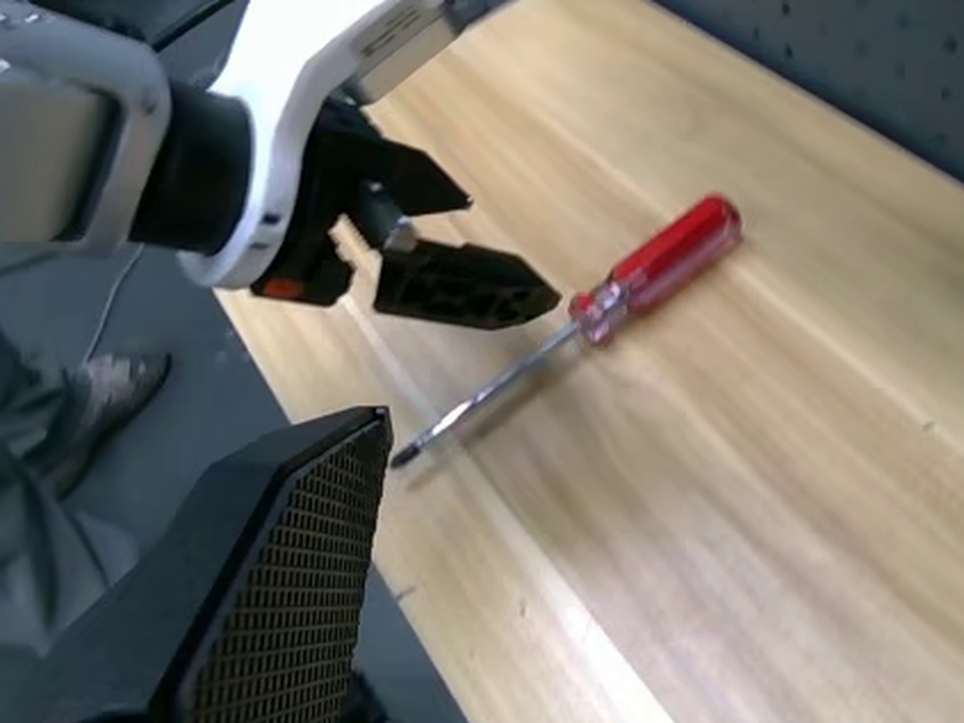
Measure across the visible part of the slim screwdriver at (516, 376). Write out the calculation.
Physical span: about 18.0 cm
Endpoints: (397, 467), (737, 210)
Span in pixels = sqrt((737 - 397)^2 + (467 - 210)^2) = 426 px
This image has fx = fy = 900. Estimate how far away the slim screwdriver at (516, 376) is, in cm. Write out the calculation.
Distance from the camera = focal length * physical span / span in pixels = 900 * 18.0 / 426 = 38.0 cm
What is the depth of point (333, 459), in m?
0.086
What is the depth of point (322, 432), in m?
0.090
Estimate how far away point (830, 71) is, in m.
0.434
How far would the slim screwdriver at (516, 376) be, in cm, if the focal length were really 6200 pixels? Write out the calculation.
Distance from the camera = focal length * physical span / span in pixels = 6200 * 18.0 / 426 = 262.0 cm
